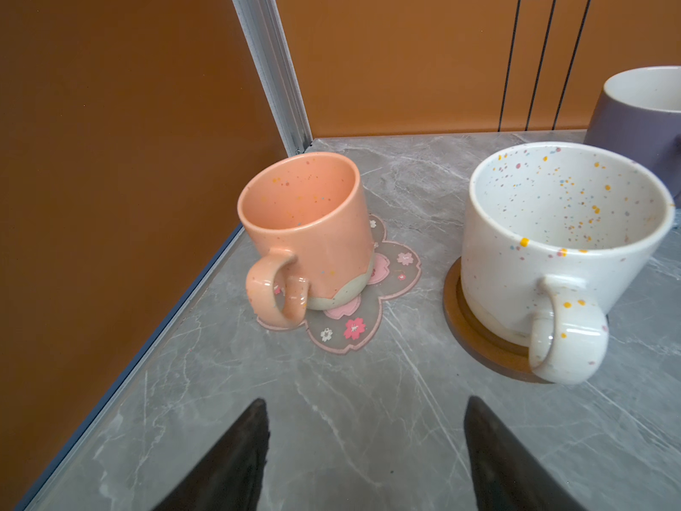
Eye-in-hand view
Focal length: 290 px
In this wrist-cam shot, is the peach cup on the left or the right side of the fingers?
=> left
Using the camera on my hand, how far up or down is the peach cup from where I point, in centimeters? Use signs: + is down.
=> -1.9
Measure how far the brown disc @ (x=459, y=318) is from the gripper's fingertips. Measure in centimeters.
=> 13.6
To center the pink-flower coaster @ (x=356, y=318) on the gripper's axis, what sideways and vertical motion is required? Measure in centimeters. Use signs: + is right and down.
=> [-0.6, 6.5]
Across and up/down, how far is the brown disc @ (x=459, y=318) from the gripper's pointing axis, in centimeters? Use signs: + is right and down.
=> [7.0, 4.9]
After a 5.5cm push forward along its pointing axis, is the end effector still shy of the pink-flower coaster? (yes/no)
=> yes
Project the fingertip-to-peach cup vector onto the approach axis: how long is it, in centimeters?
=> 10.2
